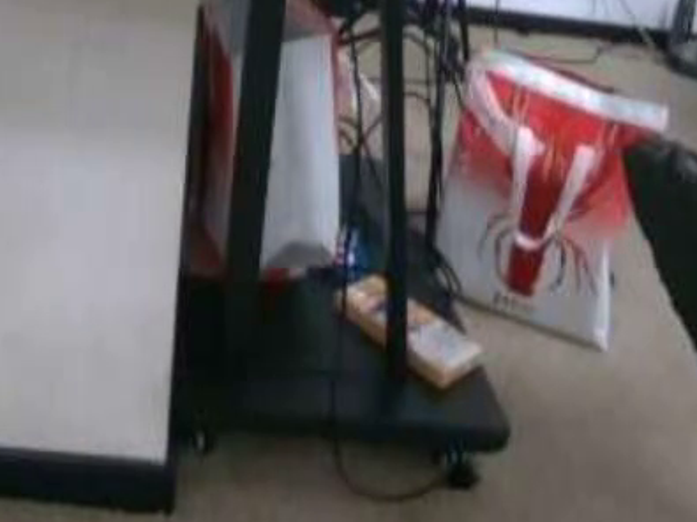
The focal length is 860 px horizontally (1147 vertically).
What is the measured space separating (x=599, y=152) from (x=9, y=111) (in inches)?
36.09

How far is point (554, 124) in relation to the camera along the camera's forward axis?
4.599ft

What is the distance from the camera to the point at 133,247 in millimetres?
876

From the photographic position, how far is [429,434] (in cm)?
109.5

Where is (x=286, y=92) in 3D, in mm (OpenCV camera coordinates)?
(-82, -160, 1094)

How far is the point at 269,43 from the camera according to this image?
95.4 centimetres

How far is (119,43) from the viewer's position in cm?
79.9

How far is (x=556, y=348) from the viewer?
146.2 centimetres

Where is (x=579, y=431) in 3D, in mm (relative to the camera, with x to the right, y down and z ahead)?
(308, 173, 1303)

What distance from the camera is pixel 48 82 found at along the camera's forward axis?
0.796 metres

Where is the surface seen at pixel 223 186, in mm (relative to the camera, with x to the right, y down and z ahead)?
(-172, -74, 1146)

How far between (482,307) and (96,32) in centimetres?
87.6

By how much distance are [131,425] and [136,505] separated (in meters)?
0.075

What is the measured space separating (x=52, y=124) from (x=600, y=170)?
88.0 centimetres

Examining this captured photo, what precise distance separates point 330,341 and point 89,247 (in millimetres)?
401

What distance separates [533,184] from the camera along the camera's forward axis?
1405 millimetres

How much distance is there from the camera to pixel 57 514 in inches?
37.23
